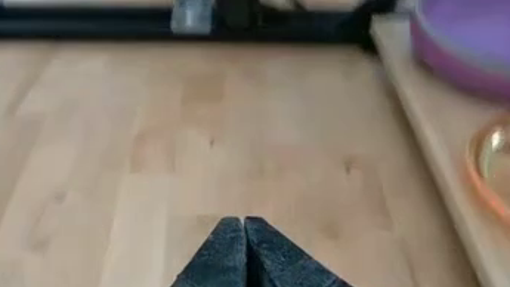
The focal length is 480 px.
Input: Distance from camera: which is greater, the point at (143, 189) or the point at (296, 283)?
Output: the point at (143, 189)
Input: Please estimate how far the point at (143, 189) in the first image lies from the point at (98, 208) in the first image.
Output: roughly 4.4 cm
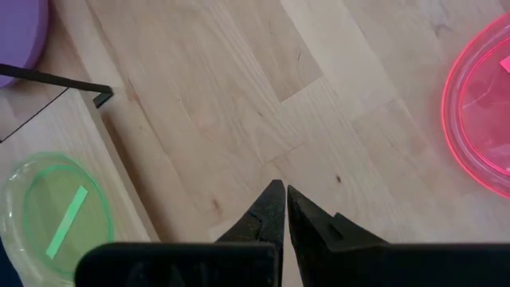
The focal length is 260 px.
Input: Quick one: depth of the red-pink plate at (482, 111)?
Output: roughly 20.7 cm
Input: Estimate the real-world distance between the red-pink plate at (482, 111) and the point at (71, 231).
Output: roughly 41.1 cm
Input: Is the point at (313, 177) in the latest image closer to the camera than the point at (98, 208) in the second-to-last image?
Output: yes
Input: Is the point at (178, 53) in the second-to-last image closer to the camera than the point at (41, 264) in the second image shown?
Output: no
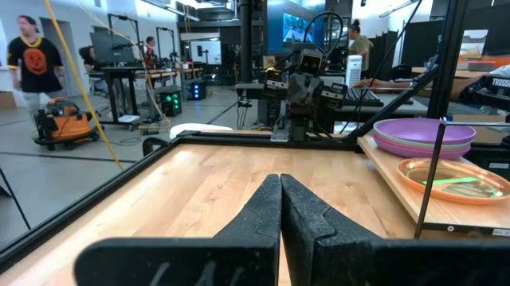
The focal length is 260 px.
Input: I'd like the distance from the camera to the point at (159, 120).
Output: roughly 439.7 cm
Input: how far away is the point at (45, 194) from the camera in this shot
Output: roughly 213.6 cm
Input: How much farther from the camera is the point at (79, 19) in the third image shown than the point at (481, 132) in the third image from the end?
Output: 400.7 cm
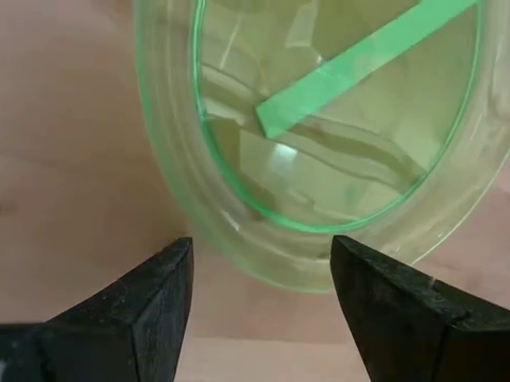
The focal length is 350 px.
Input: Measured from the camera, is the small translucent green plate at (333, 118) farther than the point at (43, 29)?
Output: yes
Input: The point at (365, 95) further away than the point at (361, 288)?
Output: yes
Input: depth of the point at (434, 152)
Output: roughly 15.0 cm
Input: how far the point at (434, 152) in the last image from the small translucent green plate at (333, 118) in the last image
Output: roughly 5.9 cm
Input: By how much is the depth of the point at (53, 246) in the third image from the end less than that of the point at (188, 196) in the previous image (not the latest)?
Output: 20.2 cm
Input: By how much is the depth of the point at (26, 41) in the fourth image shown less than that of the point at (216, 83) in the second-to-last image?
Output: 507.8 cm
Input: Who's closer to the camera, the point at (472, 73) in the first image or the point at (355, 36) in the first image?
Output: the point at (472, 73) in the first image
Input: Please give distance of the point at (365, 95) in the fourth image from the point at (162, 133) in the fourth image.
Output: roughly 7.2 cm
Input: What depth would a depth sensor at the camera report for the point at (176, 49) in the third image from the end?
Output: roughly 28.0 cm
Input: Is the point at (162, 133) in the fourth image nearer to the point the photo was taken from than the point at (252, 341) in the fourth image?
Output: yes
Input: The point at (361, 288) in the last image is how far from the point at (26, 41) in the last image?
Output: roughly 9.7 cm
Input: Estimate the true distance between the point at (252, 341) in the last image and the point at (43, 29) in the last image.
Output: roughly 12.1 cm
